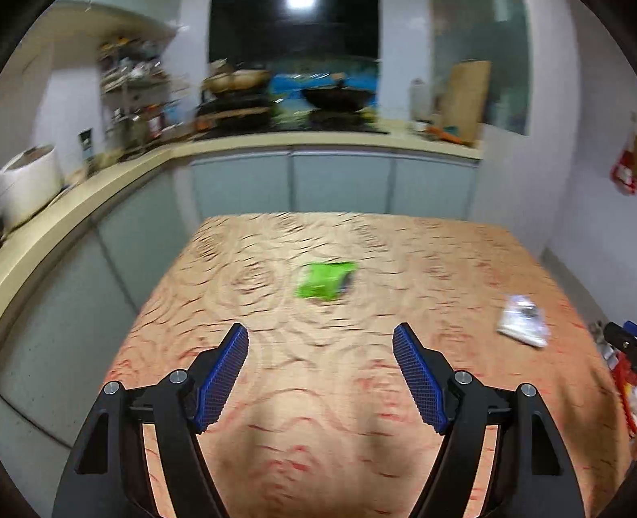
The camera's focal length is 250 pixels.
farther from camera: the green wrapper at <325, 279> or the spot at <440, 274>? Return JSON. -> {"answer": "spot at <440, 274>"}
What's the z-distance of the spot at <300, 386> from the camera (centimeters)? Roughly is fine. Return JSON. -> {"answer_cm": 20}
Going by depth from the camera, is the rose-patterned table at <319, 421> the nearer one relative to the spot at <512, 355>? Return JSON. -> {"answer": true}
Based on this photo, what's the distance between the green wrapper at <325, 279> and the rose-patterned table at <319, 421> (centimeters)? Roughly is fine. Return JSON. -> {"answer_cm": 15}
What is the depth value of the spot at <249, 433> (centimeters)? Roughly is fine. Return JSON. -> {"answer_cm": 16}
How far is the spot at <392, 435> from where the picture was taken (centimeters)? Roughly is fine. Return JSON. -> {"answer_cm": 16}
